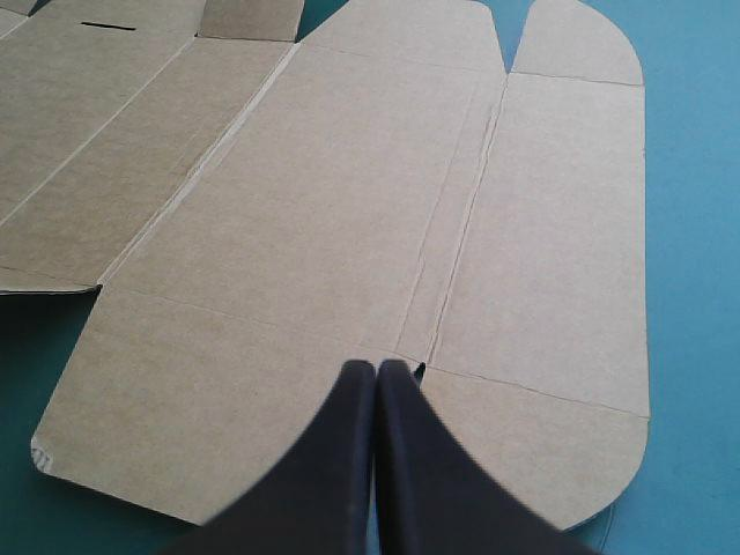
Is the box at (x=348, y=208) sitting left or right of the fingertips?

Going by the photo, left.

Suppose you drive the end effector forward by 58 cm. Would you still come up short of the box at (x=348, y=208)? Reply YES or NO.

NO

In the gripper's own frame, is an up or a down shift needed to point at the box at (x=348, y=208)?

Shift down.

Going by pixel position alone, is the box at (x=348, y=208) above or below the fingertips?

The box at (x=348, y=208) appears above the fingertips in the image.

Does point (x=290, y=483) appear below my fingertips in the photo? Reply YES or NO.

YES.

